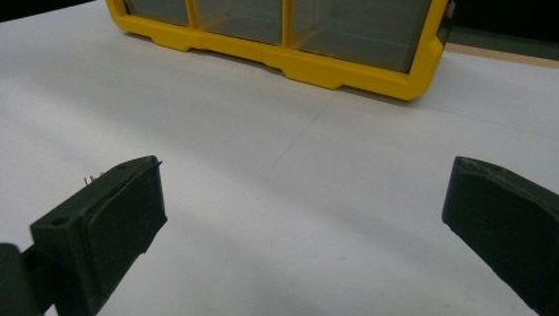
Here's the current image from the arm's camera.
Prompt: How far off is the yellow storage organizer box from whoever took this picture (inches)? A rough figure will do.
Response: The yellow storage organizer box sits about 9 inches away.

